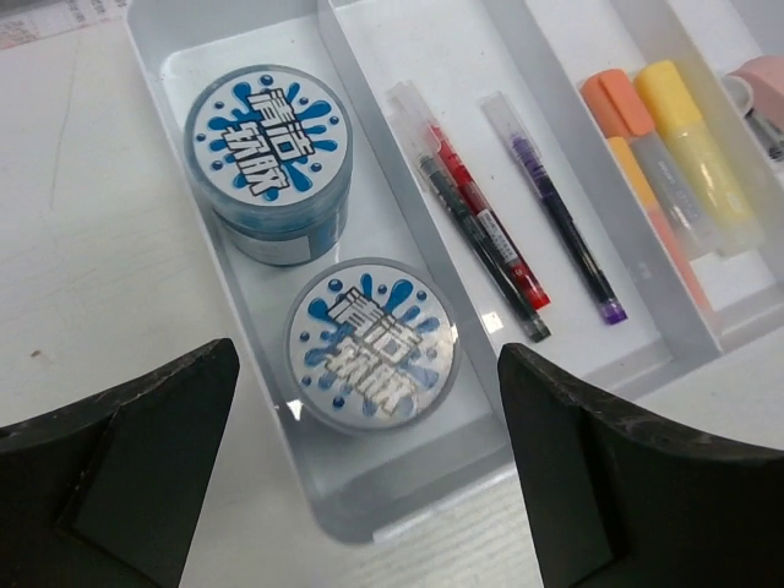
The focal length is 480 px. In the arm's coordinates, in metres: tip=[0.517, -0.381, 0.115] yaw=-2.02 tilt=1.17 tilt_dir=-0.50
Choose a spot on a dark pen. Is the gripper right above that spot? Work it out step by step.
Dark pen: pixel (414, 147)
Going straight down, the gripper lands at: (360, 362)
Gap right in the image ≈ 0.029 m
Gap up in the image ≈ 0.121 m
Image right, in the arm's axes = (cos(yaw), sin(yaw)) = (cos(-2.02), sin(-2.02)) = (-0.434, -0.901)
Image up, in the arm's axes = (-sin(yaw), cos(yaw)) = (0.901, -0.434)
Move = gap right × image right + gap up × image up = 0.029 × (-0.434, -0.901) + 0.121 × (0.901, -0.434) = (0.096, -0.079) m
New position = tip + move = (0.517, -0.381) + (0.096, -0.079) = (0.613, -0.460) m
Length of the move = √(0.096² + (-0.079)²) = 0.124 m
Lined up (within 0.02 m)? 0.124 ≥ 0.02, so no
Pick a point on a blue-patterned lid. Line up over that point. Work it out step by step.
Blue-patterned lid: pixel (371, 339)
Going straight down, the gripper lands at: (360, 362)
Gap right in the image ≈ 0.003 m
Gap up in the image ≈ 0.007 m
Image right, in the arm's axes = (cos(yaw), sin(yaw)) = (cos(-2.02), sin(-2.02)) = (-0.434, -0.901)
Image up, in the arm's axes = (-sin(yaw), cos(yaw)) = (0.901, -0.434)
Move = gap right × image right + gap up × image up = 0.003 × (-0.434, -0.901) + 0.007 × (0.901, -0.434) = (0.005, -0.006) m
New position = tip + move = (0.517, -0.381) + (0.005, -0.006) = (0.522, -0.387) m
Length of the move = √(0.005² + (-0.006)²) = 0.008 m
Lined up before moving (within 0.02 m)? 0.008 < 0.02, so yes
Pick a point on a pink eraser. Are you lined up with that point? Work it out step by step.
Pink eraser: pixel (763, 72)
Going straight down, the gripper lands at: (360, 362)
Gap right in the image ≈ 0.218 m
Gap up in the image ≈ 0.166 m
Image right, in the arm's axes = (cos(yaw), sin(yaw)) = (cos(-2.02), sin(-2.02)) = (-0.434, -0.901)
Image up, in the arm's axes = (-sin(yaw), cos(yaw)) = (0.901, -0.434)
Move = gap right × image right + gap up × image up = 0.218 × (-0.434, -0.901) + 0.166 × (0.901, -0.434) = (0.055, -0.268) m
New position = tip + move = (0.517, -0.381) + (0.055, -0.268) = (0.572, -0.649) m
Length of the move = √(0.055² + (-0.268)²) = 0.274 m
Lined up (within 0.02 m)? 0.274 ≥ 0.02, so no
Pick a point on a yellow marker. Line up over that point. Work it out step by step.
Yellow marker: pixel (684, 131)
Going straight down, the gripper lands at: (360, 362)
Gap right in the image ≈ 0.181 m
Gap up in the image ≈ 0.138 m
Image right, in the arm's axes = (cos(yaw), sin(yaw)) = (cos(-2.02), sin(-2.02)) = (-0.434, -0.901)
Image up, in the arm's axes = (-sin(yaw), cos(yaw)) = (0.901, -0.434)
Move = gap right × image right + gap up × image up = 0.181 × (-0.434, -0.901) + 0.138 × (0.901, -0.434) = (0.046, -0.223) m
New position = tip + move = (0.517, -0.381) + (0.046, -0.223) = (0.563, -0.604) m
Length of the move = √(0.046² + (-0.223)²) = 0.228 m
Lined up before moving (within 0.02 m)? 0.228 ≥ 0.02, so no
